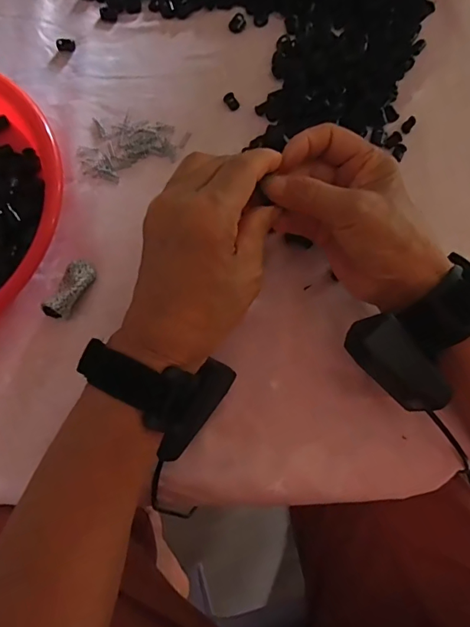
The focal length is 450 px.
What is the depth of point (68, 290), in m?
0.328
